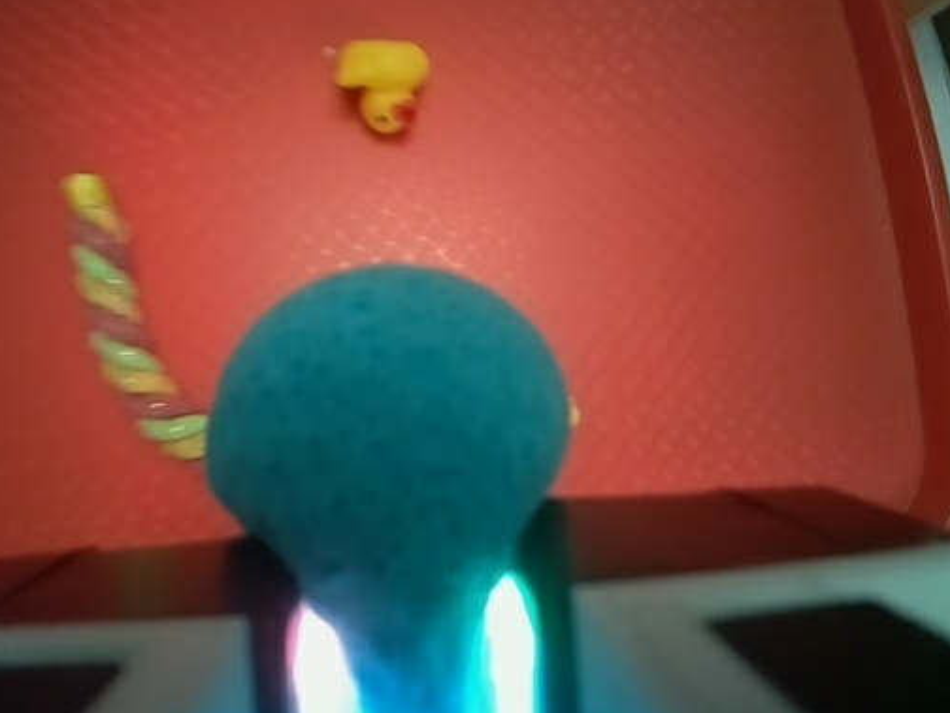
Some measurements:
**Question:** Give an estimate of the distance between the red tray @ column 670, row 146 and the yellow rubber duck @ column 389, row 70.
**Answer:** Close to 11.0 cm.

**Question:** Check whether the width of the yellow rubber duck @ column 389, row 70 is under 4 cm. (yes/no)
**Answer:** Yes

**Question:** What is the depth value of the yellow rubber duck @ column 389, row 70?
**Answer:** The camera is 20.2 cm from the yellow rubber duck @ column 389, row 70.

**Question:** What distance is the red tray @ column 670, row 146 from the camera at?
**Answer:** That's 23.1 cm.

